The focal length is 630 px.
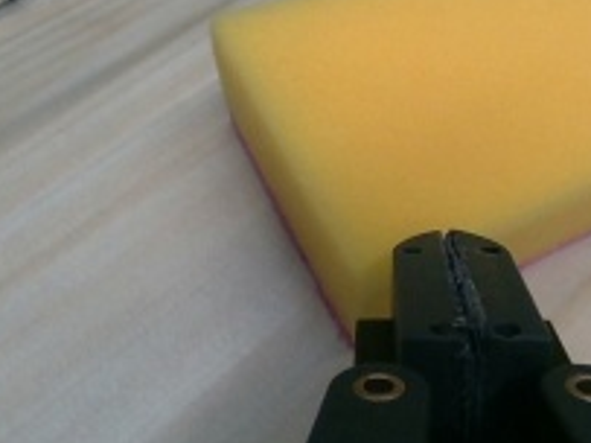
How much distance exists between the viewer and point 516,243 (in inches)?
4.88

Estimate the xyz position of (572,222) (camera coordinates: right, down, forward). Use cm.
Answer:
(6.0, 0.0, 13.0)

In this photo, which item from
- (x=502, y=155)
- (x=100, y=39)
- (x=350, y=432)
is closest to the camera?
(x=350, y=432)

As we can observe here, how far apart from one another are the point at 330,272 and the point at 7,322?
0.068 meters

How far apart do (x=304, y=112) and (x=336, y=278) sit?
0.041 m

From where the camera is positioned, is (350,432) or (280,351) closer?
(350,432)

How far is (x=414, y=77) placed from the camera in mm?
135

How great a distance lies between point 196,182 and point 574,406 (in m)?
0.107

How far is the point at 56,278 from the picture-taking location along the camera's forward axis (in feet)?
0.461

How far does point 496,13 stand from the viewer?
0.471ft

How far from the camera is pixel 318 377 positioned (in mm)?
127

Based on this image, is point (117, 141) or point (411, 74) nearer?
point (411, 74)

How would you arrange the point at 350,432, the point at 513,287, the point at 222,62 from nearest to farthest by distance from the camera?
the point at 350,432
the point at 513,287
the point at 222,62

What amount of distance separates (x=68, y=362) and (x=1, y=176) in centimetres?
5.0

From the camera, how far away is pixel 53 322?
0.136 meters

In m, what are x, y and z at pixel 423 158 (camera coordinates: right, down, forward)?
(0.026, -0.013, 0.125)

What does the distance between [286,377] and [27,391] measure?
5.0 centimetres

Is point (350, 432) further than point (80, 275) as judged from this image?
No

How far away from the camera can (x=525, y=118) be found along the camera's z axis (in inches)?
5.06

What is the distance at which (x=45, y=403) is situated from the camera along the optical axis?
0.127m

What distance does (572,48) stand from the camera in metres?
0.137

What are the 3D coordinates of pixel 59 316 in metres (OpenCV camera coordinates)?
(-0.047, 0.019, 0.136)
